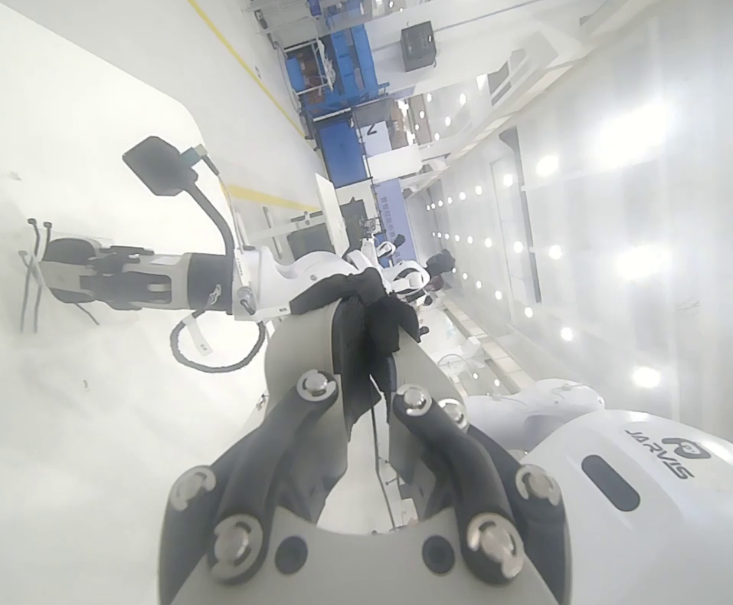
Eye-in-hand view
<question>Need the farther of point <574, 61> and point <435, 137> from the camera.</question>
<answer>point <435, 137></answer>
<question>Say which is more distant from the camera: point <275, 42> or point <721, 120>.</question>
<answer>point <275, 42></answer>
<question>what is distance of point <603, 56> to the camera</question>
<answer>4.41 metres</answer>
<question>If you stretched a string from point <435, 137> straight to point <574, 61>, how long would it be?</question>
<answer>2.73 metres</answer>
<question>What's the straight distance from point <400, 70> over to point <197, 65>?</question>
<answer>3.84 metres</answer>
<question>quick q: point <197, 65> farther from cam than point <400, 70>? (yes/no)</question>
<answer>no</answer>
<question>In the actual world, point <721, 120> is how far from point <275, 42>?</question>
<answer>5.53 metres</answer>
